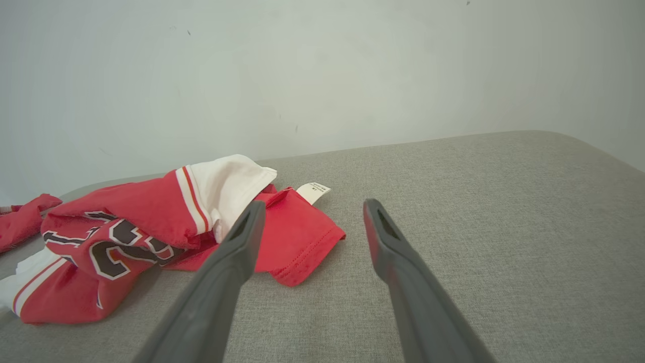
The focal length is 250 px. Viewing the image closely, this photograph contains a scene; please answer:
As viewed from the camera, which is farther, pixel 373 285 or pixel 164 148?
pixel 164 148

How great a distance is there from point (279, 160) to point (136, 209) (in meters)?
0.259

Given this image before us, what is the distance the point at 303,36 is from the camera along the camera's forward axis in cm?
51.2

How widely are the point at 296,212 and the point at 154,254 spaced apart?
0.141 metres

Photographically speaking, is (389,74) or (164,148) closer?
(389,74)

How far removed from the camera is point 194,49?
0.541 metres

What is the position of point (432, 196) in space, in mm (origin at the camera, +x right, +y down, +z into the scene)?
(127, 18, 282)

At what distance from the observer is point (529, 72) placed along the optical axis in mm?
509

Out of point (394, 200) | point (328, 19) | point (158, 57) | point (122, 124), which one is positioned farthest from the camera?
point (122, 124)

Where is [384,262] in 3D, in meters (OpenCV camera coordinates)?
(0.022, 0.028, 0.083)

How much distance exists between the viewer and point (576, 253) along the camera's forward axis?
0.643 ft

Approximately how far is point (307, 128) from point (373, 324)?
0.501 metres

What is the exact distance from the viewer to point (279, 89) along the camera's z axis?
22.50 inches

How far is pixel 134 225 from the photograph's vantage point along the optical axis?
21.6cm

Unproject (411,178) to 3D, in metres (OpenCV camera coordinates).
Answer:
(0.119, -0.003, 0.322)

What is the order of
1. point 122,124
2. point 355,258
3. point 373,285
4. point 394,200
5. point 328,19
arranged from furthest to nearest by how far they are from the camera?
point 122,124, point 328,19, point 394,200, point 355,258, point 373,285

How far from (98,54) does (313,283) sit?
743 millimetres

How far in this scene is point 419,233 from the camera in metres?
0.238

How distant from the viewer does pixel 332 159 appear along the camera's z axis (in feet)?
1.354

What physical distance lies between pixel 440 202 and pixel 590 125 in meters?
0.597

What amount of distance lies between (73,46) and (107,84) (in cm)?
10.8

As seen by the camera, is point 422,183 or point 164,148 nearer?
point 422,183

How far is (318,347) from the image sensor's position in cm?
17.1
